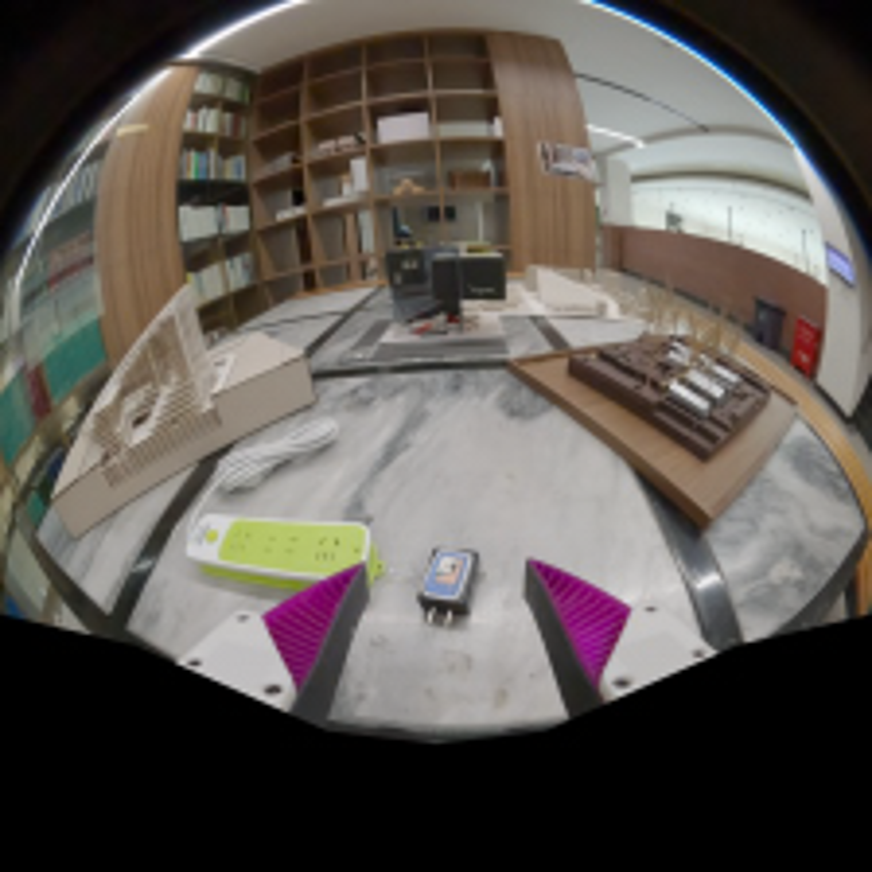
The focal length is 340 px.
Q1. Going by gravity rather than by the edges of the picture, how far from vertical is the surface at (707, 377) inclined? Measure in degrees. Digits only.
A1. 90

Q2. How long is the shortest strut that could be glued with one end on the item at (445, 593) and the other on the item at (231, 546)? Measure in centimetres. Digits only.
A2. 4.4

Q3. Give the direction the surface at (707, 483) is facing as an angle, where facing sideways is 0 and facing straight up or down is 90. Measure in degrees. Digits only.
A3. 90

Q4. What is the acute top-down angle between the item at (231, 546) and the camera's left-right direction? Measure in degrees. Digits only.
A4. 2

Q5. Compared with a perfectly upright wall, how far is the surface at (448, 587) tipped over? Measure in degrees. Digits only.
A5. 88

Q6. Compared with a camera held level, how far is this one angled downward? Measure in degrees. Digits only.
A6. 34

